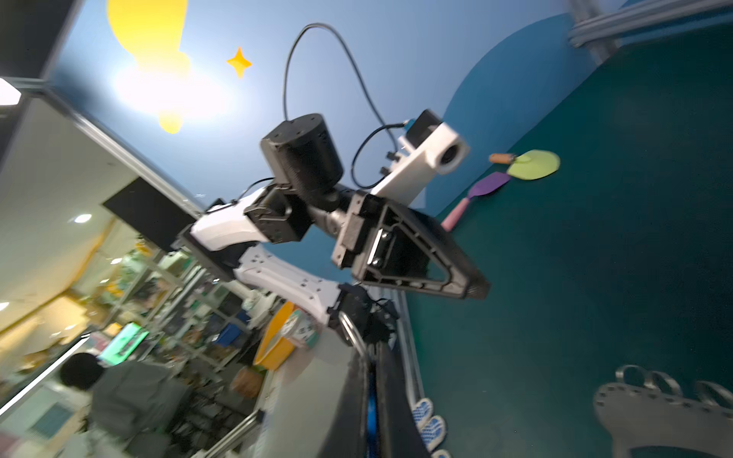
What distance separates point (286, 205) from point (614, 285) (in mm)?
394

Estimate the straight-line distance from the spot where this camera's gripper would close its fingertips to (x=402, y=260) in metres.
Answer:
0.113

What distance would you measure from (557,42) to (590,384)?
692 mm

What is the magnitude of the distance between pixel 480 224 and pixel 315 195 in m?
0.424

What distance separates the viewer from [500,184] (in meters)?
0.582

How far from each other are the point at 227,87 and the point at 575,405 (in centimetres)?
83.3

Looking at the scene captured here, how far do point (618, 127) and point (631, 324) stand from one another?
343 mm

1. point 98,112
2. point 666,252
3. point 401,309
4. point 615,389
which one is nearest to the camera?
point 615,389

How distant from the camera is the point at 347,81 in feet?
2.122

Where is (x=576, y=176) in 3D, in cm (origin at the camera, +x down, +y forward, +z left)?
(-5.2, 44.8, -36.1)

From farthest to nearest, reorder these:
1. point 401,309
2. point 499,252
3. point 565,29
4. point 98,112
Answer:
point 98,112, point 565,29, point 401,309, point 499,252

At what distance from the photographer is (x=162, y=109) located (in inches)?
26.09

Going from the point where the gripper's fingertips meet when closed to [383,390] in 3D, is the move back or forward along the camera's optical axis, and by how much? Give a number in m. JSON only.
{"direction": "back", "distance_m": 0.024}

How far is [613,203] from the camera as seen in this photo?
0.368 metres

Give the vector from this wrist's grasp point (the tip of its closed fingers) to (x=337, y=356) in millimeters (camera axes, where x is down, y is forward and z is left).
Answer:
(292, 541, 76)

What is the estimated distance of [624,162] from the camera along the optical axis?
396 mm

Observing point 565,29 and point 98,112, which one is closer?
point 565,29

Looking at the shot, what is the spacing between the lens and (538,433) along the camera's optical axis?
27.1cm

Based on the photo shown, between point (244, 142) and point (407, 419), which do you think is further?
point (244, 142)

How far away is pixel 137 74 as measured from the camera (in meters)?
0.633

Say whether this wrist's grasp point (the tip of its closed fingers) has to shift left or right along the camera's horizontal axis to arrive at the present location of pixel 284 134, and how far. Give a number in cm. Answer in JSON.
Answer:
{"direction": "left", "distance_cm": 7.7}

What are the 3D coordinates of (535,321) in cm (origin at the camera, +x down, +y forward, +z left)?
(14.1, 34.4, -22.3)

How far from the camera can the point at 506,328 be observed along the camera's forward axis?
0.368m

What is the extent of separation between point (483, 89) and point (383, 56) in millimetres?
265

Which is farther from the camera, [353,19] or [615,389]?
[353,19]

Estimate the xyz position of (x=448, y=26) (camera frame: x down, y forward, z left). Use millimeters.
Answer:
(-403, 609, -187)

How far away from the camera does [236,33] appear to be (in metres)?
0.608
